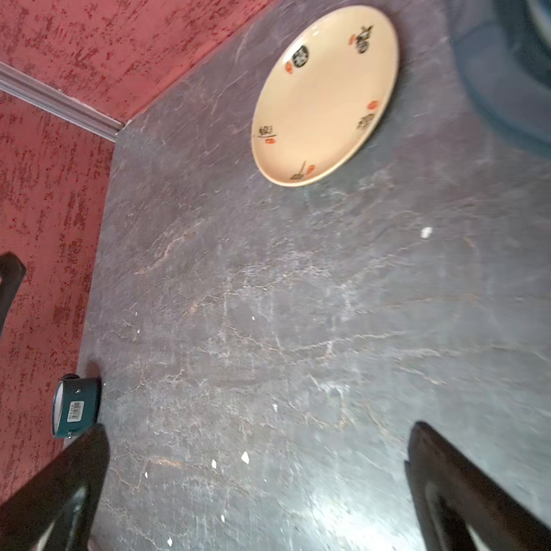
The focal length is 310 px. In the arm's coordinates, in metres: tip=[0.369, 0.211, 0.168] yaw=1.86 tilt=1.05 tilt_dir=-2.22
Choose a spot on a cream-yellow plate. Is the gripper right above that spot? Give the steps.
Cream-yellow plate: pixel (330, 81)
Going straight down, the gripper lands at: (422, 405)
Error right in the picture ≈ -0.034 m
Error up in the picture ≈ 0.262 m
Picture right, in the arm's axes = (cos(yaw), sin(yaw)) = (cos(1.86), sin(1.86)) = (-0.285, 0.958)
Picture up, in the arm's axes = (-sin(yaw), cos(yaw)) = (-0.958, -0.285)
Move = error right × picture right + error up × picture up = -0.034 × (-0.285, 0.958) + 0.262 × (-0.958, -0.285) = (-0.241, -0.107) m
Target = tip + move = (0.369, 0.211) + (-0.241, -0.107) = (0.128, 0.104) m
Length of the move = √((-0.241)² + (-0.107)²) = 0.264 m
Lined up (within 0.02 m)? 0.264 ≥ 0.02, so no
